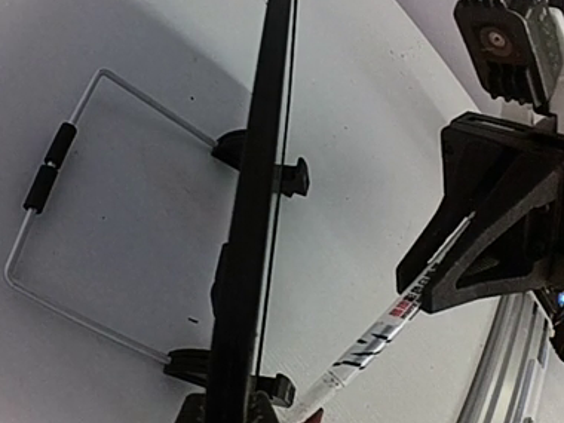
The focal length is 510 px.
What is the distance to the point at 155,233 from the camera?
11.38 inches

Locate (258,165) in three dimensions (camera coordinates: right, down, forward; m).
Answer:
(-0.004, -0.008, 0.082)

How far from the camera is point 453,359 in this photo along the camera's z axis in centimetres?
43.0

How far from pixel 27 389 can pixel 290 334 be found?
0.170 m

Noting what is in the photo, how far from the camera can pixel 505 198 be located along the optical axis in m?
0.199

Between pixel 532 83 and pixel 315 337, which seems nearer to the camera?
pixel 532 83

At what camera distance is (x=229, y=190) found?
0.342 meters

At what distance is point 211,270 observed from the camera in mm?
304

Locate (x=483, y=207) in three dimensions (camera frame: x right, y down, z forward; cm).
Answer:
(8.4, 0.0, 20.1)

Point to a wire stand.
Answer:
(51, 166)

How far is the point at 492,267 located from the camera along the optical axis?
0.705 feet

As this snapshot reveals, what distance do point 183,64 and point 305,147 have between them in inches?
4.77

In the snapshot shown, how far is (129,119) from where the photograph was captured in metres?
0.311

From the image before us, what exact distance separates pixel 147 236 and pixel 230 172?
0.088m

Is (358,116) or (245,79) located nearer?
(245,79)

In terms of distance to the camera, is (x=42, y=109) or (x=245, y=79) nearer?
(x=42, y=109)

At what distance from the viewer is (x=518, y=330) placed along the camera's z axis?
20.16 inches

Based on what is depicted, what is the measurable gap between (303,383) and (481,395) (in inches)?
8.31
